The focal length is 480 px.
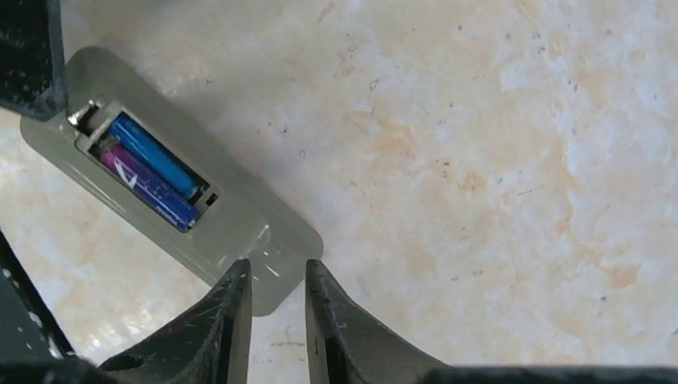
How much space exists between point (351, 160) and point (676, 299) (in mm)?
220

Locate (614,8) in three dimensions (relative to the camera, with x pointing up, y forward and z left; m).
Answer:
(0.092, 0.255, -0.138)

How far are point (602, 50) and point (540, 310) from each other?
0.461 feet

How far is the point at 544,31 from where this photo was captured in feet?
0.81

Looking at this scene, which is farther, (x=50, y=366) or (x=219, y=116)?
(x=219, y=116)

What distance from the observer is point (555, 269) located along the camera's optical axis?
0.891 ft

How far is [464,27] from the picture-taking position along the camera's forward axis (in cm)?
23.4

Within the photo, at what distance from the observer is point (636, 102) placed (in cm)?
26.8

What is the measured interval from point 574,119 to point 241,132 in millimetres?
172

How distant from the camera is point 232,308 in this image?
0.327 ft

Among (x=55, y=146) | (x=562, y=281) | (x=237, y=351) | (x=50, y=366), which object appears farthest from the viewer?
(x=562, y=281)

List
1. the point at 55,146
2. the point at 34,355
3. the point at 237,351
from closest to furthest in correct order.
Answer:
1. the point at 237,351
2. the point at 55,146
3. the point at 34,355

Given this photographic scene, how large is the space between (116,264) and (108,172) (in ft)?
0.16

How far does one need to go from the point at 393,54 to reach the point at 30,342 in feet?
0.69

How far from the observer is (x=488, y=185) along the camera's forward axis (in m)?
0.25

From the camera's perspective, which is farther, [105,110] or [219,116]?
[219,116]

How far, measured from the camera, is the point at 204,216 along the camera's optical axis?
0.627ft

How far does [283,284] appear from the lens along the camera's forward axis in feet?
0.69

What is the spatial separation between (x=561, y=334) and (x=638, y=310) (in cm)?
5.2

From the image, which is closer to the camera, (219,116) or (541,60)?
(219,116)

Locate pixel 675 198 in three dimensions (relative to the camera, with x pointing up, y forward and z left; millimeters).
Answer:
(-4, 286, -188)

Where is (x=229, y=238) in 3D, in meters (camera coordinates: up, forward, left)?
(-0.020, 0.196, 0.046)

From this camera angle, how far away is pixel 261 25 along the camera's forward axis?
0.678 ft
